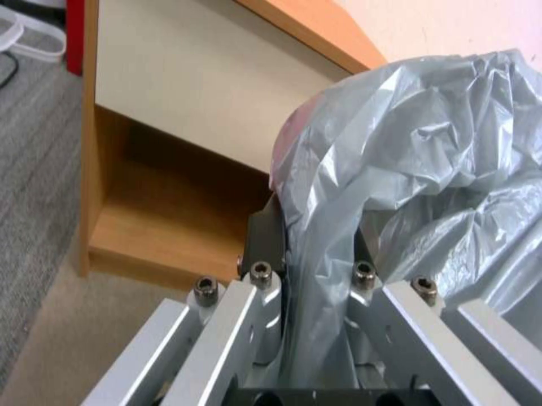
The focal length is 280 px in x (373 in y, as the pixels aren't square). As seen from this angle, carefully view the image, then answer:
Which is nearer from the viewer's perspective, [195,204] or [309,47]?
[309,47]

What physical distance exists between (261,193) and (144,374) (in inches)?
26.20

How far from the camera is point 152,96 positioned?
33.0cm

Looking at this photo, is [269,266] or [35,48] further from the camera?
[35,48]

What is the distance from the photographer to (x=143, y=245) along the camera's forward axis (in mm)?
487

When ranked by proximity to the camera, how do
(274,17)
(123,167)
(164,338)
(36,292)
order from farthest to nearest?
(123,167) > (36,292) > (274,17) > (164,338)

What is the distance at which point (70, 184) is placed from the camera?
1.861 feet

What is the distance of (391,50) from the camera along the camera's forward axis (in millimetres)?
690

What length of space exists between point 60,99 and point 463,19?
1012 mm

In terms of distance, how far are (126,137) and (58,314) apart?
0.923 feet

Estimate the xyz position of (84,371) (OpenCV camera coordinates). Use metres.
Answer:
(-0.278, 0.189, 0.404)

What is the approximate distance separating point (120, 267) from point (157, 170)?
0.182 metres

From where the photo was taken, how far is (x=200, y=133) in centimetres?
36.2

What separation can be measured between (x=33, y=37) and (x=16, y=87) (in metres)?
0.190

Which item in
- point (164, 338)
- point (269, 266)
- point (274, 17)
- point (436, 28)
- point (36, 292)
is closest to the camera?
point (164, 338)

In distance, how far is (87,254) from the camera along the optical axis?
45.2 cm

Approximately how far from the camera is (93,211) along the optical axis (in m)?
0.438

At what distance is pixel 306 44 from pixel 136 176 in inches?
16.57

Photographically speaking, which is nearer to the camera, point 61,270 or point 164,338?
point 164,338

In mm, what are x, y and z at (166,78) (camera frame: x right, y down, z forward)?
(-123, -109, 321)

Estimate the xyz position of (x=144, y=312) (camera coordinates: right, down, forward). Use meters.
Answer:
(-0.227, 0.148, 0.488)

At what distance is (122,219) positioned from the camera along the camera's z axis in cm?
49.6

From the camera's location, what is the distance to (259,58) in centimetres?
31.7
